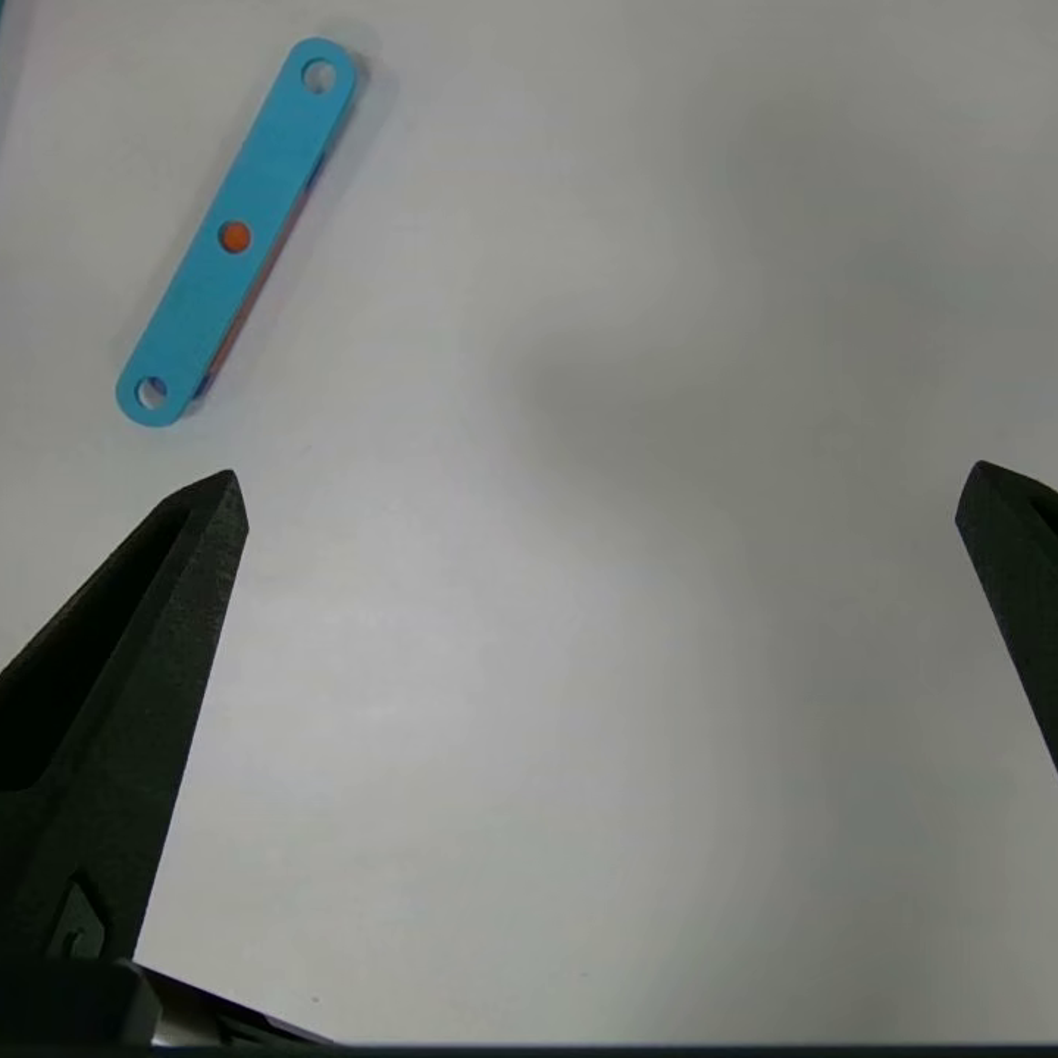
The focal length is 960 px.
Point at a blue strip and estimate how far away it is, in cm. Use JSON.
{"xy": [303, 115], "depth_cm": 26.5}
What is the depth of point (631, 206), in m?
0.278
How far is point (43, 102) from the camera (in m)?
0.278
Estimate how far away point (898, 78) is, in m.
0.273
